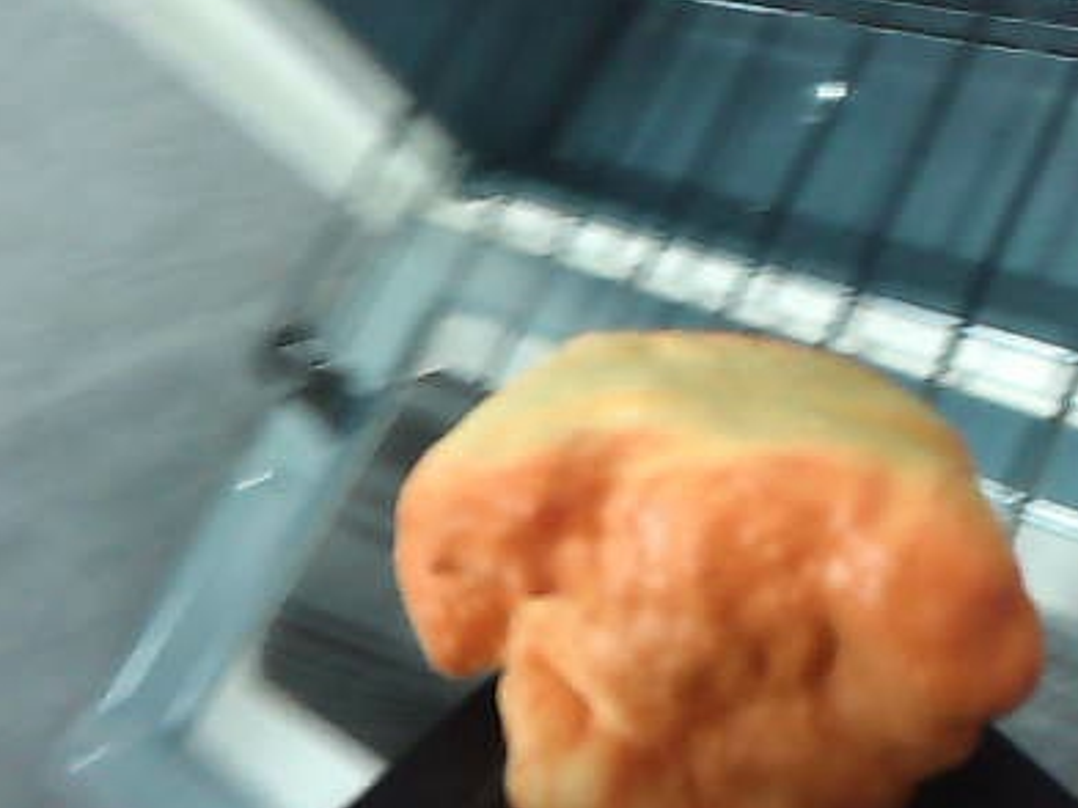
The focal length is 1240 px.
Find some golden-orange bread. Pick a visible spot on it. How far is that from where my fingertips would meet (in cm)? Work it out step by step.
Where the fingertips would meet: at (713, 662), depth: about 12.3 cm
Golden-orange bread: at (724, 616), depth: about 7.8 cm
Forward = object depth - fingertip depth = 7.8 - 12.3 = -4.5 cm
Right of the fingertips: about 0.0 cm
Down from the fingertips: about -1.4 cm
Total distance = sqrt(forward^2 + right^2 + down^2) = sqrt((-4.5)^2 + 0.0^2 + (-1.4)^2) = 4.7 cm
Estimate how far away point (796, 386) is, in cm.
9.6
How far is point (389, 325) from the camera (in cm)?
35.3
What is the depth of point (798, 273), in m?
0.302
